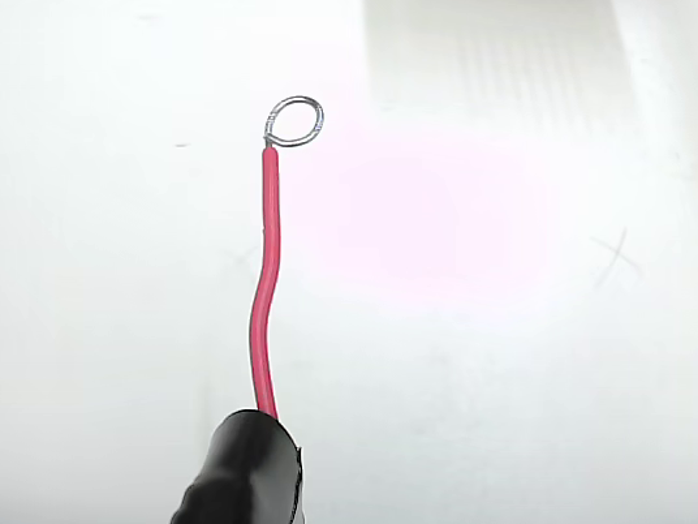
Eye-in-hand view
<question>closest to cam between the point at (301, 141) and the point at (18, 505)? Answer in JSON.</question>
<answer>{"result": "point at (18, 505)"}</answer>
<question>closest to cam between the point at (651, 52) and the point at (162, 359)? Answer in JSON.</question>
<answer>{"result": "point at (162, 359)"}</answer>
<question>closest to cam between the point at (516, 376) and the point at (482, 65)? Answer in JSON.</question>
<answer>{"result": "point at (516, 376)"}</answer>
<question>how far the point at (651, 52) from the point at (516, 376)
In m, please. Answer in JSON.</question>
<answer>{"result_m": 0.135}</answer>
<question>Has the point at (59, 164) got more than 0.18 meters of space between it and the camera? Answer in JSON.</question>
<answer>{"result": true}</answer>
